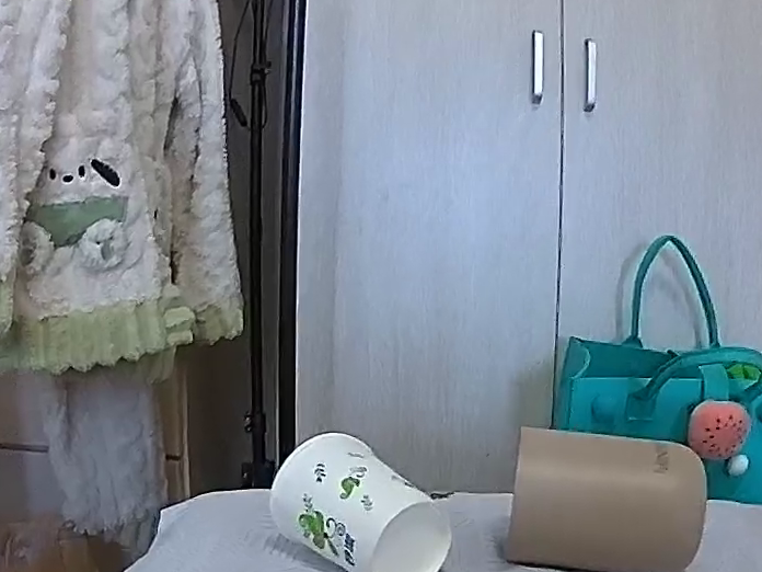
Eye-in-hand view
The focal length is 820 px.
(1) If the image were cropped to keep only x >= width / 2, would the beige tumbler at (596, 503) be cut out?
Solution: no
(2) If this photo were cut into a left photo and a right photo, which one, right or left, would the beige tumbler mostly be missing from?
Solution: left
